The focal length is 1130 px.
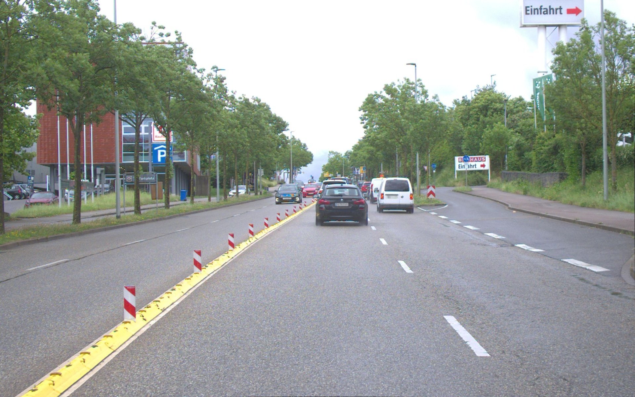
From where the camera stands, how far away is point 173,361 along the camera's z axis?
963 cm

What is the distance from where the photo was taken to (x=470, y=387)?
338 inches

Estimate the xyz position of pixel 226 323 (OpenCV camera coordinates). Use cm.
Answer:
(-95, 137, 1214)

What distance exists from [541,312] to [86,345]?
5736mm

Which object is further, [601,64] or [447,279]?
[601,64]

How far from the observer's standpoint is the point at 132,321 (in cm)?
1144

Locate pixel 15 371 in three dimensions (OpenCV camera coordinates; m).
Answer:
(-2.45, 1.44, 9.26)

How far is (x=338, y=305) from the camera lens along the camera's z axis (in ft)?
45.9

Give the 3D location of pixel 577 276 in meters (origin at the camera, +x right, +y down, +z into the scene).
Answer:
(4.43, 1.37, 19.11)

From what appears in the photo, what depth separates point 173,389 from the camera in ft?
27.5

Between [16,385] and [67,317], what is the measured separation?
4429mm

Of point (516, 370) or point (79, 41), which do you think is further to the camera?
point (79, 41)

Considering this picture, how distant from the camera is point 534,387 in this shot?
28.1 ft

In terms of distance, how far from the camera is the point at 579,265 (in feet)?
70.2

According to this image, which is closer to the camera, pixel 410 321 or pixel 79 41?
pixel 410 321

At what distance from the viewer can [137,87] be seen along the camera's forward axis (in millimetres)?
44164

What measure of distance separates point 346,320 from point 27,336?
3.38 metres

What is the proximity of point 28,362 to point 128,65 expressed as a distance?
33.8 meters

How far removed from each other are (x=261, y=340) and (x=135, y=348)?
126 centimetres

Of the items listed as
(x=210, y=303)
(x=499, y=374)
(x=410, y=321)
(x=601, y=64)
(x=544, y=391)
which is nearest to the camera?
(x=544, y=391)

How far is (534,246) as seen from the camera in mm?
28035

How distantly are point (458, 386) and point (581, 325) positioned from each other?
4.23 meters

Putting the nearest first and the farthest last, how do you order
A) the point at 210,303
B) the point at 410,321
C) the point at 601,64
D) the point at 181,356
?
1. the point at 181,356
2. the point at 410,321
3. the point at 210,303
4. the point at 601,64
